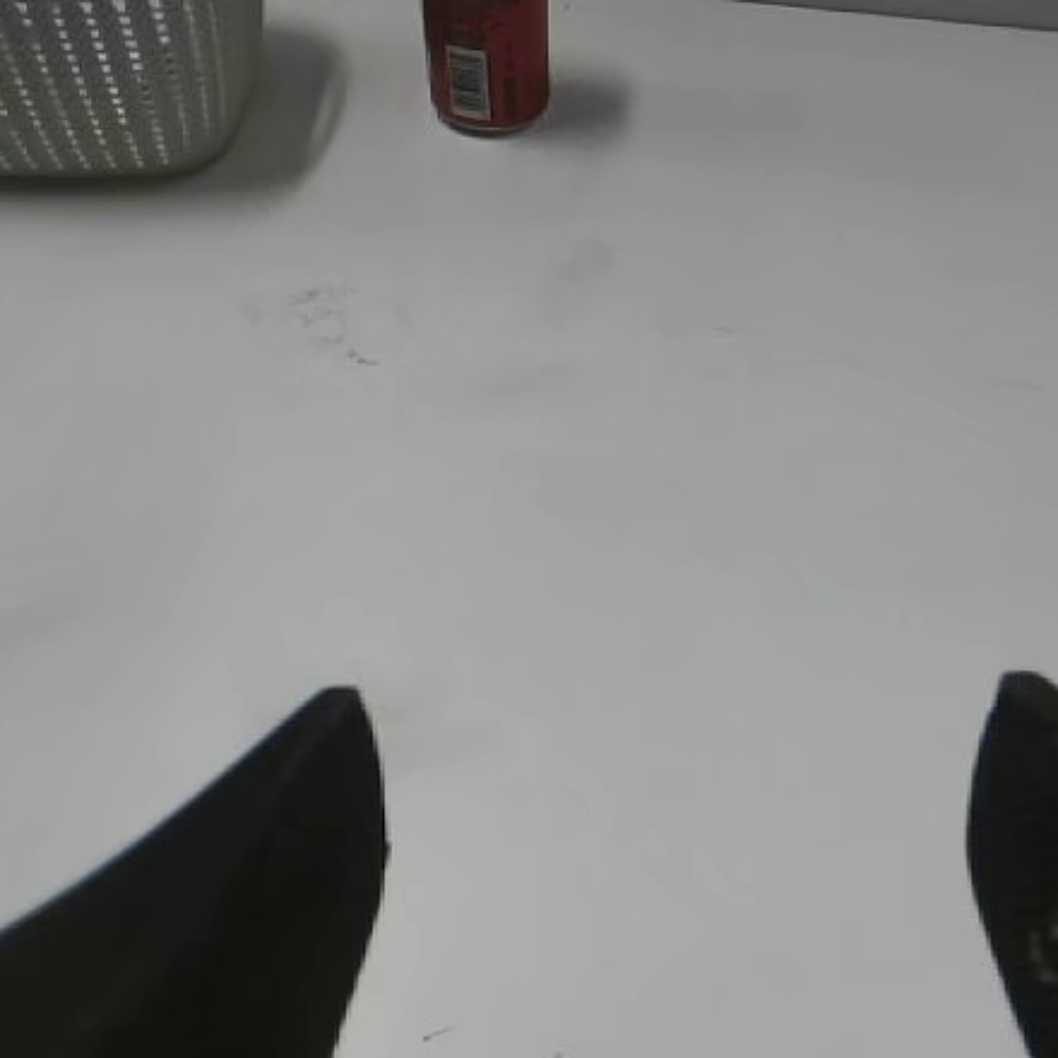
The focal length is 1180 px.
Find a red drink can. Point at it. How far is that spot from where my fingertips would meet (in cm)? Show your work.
Where the fingertips would meet: pixel (686, 780), depth ~ 12.1 cm
Red drink can: pixel (486, 46), depth ~ 50.3 cm
Forward = object depth - fingertip depth = 50.3 - 12.1 = 38.2 cm
Right of the fingertips ~ -8.8 cm
Down from the fingertips ~ -23.1 cm
Straight-line distance = sqrt(forward**2 + right**2 + down**2) = sqrt(38.2**2 + (-8.8)**2 + (-23.1)**2) = 45.5 cm
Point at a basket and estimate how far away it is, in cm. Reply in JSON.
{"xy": [37, 85], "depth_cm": 44.9}
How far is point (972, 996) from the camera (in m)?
0.316
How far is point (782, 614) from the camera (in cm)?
38.8
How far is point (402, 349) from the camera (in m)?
0.451
